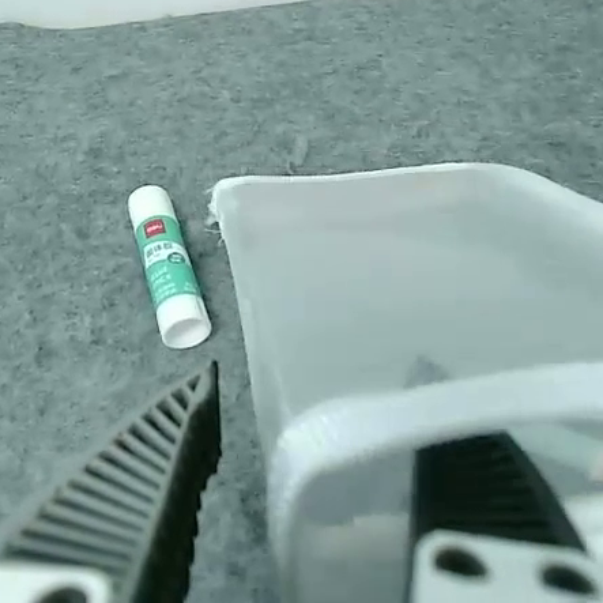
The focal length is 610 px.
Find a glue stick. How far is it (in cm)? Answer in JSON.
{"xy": [169, 283], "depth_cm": 28.1}
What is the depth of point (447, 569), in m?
0.07
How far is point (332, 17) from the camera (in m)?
0.44
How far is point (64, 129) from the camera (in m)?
0.37
